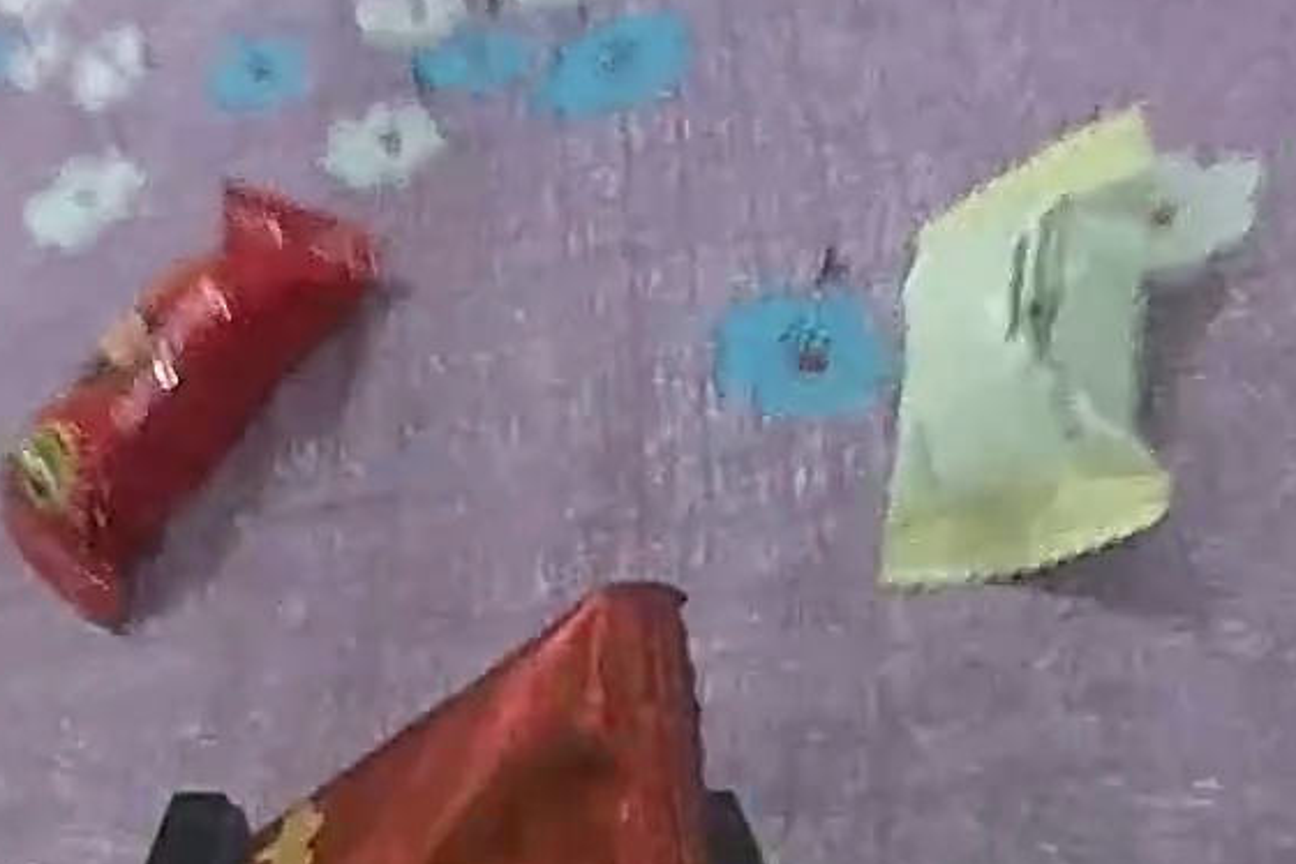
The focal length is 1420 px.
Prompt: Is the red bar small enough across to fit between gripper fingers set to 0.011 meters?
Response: nope

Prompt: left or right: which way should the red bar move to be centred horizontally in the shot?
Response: right

